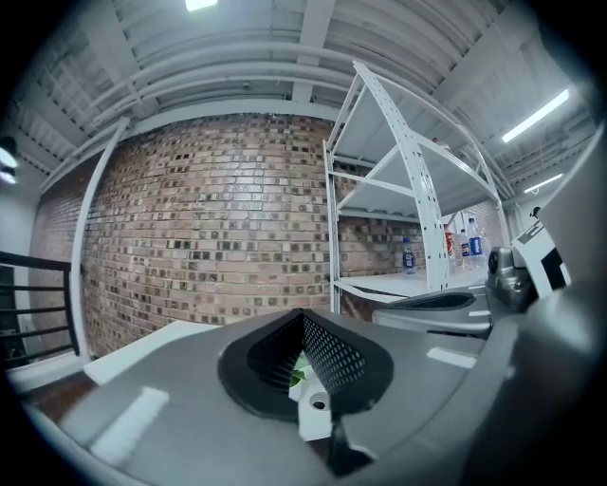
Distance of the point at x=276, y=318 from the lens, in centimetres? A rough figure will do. 9
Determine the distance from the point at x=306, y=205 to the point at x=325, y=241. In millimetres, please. 248
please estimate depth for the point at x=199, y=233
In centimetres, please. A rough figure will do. 72
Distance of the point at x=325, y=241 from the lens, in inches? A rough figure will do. 33
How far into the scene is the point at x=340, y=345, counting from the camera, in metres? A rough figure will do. 0.06
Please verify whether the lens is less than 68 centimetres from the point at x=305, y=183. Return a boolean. false
